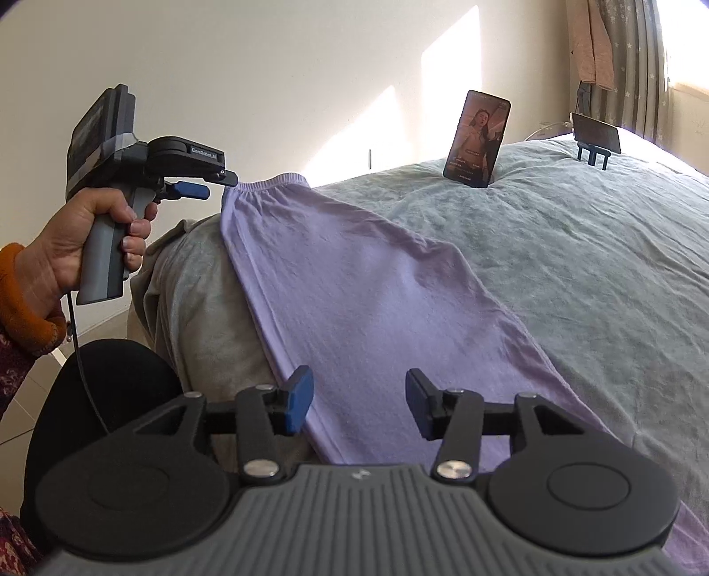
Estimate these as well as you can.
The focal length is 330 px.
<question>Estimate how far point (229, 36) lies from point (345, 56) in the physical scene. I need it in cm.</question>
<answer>They're about 41.1 centimeters apart.</answer>
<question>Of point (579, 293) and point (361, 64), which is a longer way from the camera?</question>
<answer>Point (361, 64) is further away.</answer>
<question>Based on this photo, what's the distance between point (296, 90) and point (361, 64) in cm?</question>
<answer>27.0 centimeters</answer>
